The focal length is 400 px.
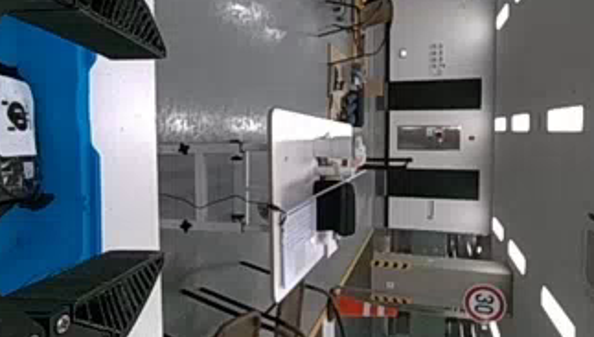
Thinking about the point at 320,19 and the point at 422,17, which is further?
the point at 422,17

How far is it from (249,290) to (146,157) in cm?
230.3

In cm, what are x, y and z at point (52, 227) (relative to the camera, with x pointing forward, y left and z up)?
(38.2, 23.2, -5.6)

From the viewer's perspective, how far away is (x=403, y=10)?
8.19 meters

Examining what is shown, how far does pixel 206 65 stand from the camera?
217.4cm

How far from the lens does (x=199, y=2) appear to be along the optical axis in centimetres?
209.2

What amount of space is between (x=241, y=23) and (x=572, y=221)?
13.891ft

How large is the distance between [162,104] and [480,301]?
4292mm

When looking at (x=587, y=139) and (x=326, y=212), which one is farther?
(x=587, y=139)

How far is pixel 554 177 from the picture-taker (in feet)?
16.59

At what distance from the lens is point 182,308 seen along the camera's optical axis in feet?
6.59

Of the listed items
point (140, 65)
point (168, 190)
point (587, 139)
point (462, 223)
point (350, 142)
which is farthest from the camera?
point (462, 223)

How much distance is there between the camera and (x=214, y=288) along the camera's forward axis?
2283mm

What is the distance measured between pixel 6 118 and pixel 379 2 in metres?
4.46

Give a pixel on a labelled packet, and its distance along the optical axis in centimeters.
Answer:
[11, 124], 32.6 centimeters

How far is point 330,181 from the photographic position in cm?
161.1

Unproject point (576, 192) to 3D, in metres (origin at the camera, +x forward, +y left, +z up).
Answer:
(4.307, -3.084, -0.263)

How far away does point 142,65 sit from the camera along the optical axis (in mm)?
553
